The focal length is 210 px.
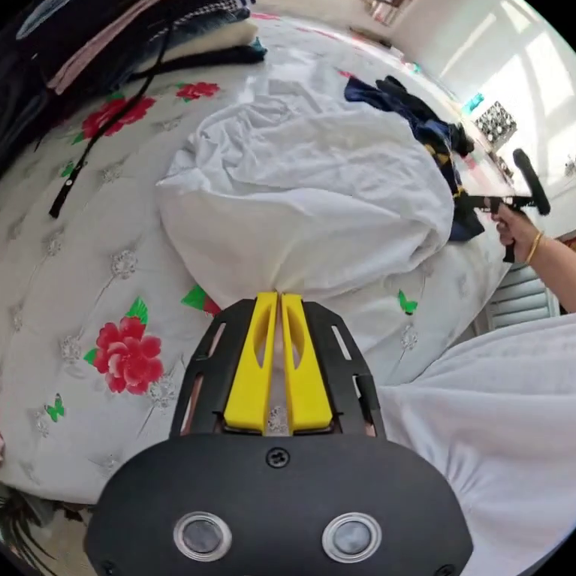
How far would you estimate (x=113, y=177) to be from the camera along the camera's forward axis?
10.83 inches

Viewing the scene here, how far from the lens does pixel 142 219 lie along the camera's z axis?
27.8cm

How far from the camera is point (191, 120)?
0.345 meters

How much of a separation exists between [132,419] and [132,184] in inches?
14.78

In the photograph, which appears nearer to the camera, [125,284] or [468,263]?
[125,284]

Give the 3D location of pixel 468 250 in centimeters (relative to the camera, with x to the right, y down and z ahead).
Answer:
(53.7, -11.5, 48.8)

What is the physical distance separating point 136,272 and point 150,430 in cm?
22.6

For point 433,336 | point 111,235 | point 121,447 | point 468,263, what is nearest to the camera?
point 121,447

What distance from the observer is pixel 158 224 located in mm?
284

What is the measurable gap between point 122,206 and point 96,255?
0.300 feet

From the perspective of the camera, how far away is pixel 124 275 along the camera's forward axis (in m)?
0.254

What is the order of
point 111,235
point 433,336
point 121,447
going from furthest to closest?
1. point 433,336
2. point 111,235
3. point 121,447

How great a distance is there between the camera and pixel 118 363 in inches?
8.82

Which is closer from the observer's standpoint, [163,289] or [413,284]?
[163,289]

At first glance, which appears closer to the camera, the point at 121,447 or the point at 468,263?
the point at 121,447

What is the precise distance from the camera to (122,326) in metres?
0.239

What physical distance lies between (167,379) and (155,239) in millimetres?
203

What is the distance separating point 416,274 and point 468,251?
29.9 cm

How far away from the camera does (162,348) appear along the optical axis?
0.814ft

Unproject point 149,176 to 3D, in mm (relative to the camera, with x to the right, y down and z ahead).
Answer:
(-242, -200, 295)

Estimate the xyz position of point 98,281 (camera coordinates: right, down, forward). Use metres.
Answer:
(-0.284, -0.011, 0.240)

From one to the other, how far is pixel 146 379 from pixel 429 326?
1.638 feet

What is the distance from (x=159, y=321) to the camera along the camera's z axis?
25.6 centimetres
